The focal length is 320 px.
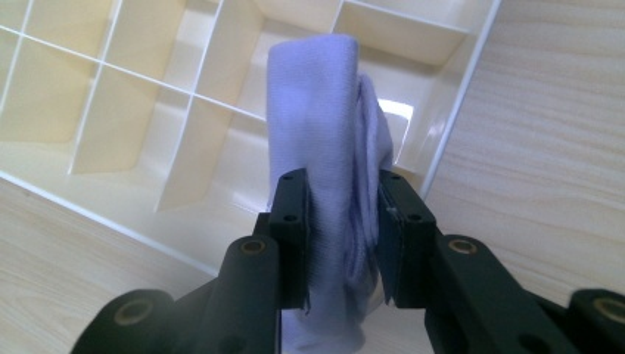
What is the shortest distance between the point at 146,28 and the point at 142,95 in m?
0.040

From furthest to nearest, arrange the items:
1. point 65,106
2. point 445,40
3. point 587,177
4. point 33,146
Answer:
point 65,106 > point 33,146 > point 587,177 > point 445,40

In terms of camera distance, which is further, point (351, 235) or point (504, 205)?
point (504, 205)

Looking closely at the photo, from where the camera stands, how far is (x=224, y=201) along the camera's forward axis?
0.209 m

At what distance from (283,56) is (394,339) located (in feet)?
0.565

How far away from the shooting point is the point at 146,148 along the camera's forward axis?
8.68 inches

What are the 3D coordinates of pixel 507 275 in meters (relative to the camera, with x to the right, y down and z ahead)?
(0.037, 0.019, 0.060)

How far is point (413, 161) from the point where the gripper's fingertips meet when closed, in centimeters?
7.0

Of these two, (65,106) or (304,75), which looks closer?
(304,75)

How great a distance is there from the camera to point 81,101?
0.228 meters

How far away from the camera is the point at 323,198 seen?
93 millimetres

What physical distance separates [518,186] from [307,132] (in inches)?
5.58

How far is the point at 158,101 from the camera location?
217mm

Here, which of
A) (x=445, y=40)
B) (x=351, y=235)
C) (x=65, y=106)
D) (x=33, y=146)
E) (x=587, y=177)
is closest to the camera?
(x=351, y=235)

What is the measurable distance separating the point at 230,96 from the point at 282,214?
0.139 m

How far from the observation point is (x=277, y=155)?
0.106m

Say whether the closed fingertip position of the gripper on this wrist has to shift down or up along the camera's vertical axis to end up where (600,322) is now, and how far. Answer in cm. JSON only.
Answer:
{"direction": "down", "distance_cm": 1.7}

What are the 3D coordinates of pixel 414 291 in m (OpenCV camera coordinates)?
(0.025, 0.028, 0.078)

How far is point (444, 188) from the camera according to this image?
7.23 inches

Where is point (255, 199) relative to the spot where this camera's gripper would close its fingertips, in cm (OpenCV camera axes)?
(-4.5, 0.8, 9.3)

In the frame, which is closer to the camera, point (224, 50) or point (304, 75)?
point (304, 75)

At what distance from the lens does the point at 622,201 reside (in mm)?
167

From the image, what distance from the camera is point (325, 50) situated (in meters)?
0.092

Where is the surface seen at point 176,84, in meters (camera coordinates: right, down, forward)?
(-0.091, -0.062, 0.215)

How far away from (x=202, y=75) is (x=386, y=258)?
130 millimetres

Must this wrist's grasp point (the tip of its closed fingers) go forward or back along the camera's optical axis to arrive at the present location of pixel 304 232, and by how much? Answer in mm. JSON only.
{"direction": "back", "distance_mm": 37}

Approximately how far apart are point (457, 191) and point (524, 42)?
3.49 inches
